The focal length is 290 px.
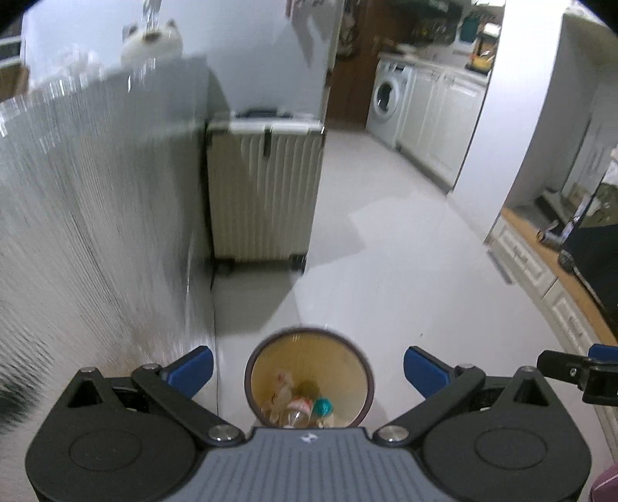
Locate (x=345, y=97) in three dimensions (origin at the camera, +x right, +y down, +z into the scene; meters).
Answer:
(0.395, -1.995, 2.646)

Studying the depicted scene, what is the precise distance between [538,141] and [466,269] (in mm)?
823

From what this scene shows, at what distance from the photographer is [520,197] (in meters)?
1.254

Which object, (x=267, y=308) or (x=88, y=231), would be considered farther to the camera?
(x=267, y=308)

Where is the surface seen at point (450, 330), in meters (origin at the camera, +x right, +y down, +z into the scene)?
(0.527, 0.179, 0.975)

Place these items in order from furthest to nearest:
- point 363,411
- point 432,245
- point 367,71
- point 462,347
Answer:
point 367,71
point 432,245
point 462,347
point 363,411

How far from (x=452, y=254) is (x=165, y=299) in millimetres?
1347

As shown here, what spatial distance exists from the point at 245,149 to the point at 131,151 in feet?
1.911

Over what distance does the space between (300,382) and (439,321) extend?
600mm

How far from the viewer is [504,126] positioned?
1.140 m

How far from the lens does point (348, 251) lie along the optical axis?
122.7cm

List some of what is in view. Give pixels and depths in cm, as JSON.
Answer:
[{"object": "plastic bottle", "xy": [297, 411], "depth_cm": 59.1}, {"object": "teal cap", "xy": [323, 406], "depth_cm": 72.8}, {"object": "ribbed cream suitcase", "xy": [267, 193], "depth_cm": 84.4}, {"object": "round trash bin", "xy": [309, 350], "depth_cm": 63.4}]

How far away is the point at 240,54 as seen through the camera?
68.4 cm

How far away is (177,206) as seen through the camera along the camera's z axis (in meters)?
0.419

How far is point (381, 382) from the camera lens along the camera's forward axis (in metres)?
0.810

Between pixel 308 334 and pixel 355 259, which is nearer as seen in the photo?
pixel 308 334

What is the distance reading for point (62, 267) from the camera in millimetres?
107

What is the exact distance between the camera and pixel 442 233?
4.801 feet
